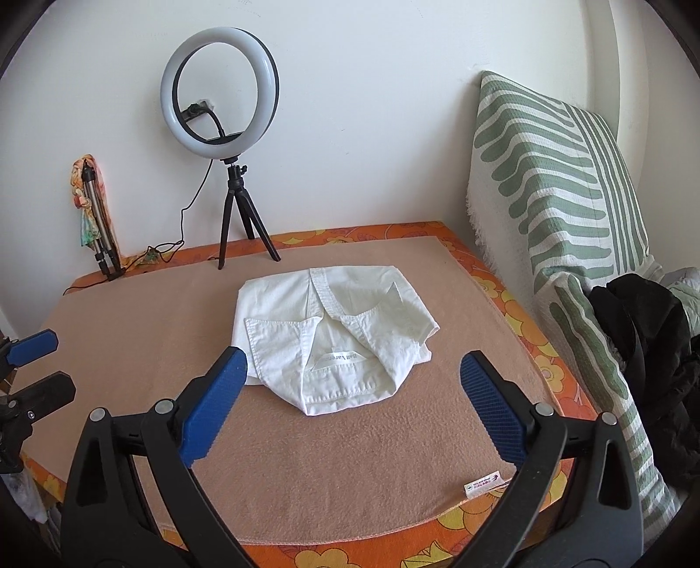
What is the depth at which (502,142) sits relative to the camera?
0.502 metres

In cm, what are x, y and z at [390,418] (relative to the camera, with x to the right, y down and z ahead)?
(4.9, 17.8, 30.0)

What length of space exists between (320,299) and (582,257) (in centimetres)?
54.3

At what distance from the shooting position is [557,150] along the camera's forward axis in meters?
0.480

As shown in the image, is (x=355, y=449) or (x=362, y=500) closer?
(x=362, y=500)

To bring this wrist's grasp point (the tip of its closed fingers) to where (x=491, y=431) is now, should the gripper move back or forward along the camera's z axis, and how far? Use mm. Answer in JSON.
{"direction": "back", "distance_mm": 53}

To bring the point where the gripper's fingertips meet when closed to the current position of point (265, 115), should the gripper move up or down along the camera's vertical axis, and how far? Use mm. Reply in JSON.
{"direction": "up", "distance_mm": 312}

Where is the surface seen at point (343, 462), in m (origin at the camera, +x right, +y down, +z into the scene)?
(-0.008, 0.212, 0.252)

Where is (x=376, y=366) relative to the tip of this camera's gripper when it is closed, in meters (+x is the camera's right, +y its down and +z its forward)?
(0.033, 0.082, 0.209)

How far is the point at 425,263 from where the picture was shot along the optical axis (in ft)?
1.864

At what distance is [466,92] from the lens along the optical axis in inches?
21.94

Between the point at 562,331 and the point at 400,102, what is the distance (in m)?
0.625

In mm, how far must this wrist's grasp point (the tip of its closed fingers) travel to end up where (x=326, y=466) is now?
217

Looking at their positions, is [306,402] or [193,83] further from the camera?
[193,83]

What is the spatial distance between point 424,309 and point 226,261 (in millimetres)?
445

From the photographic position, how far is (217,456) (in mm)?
244

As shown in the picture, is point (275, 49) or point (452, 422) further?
point (275, 49)

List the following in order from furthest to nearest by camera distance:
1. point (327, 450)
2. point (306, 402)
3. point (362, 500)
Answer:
point (306, 402), point (327, 450), point (362, 500)

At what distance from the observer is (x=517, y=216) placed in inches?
19.55

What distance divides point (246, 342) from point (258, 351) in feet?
0.081

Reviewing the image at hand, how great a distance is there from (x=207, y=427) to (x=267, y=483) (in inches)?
9.64

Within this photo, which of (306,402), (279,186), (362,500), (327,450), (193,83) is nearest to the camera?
(362,500)

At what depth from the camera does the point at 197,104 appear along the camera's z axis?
1.372ft

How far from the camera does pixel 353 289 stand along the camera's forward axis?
0.439m

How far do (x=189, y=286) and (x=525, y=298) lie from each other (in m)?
0.712

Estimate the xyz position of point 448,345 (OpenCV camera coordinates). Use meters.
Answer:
(0.151, 0.109, 0.390)

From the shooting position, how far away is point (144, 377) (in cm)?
31.4
